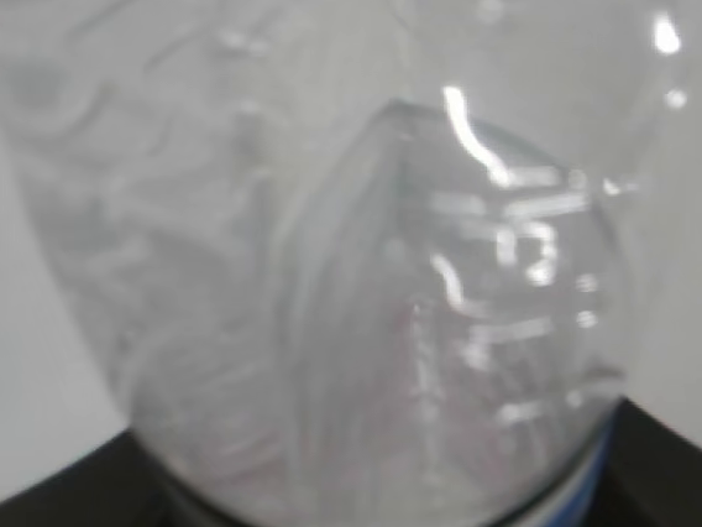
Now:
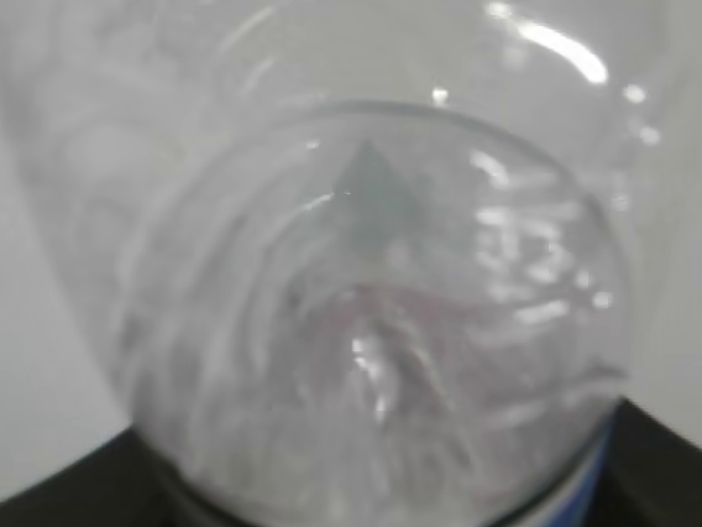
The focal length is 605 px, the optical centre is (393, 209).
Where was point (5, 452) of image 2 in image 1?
out of view
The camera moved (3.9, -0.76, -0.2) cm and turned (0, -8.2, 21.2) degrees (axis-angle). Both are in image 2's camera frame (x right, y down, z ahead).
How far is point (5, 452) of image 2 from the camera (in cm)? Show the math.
In image 1: out of view, so can't triangulate
Estimated depth ≈ 23.0 cm
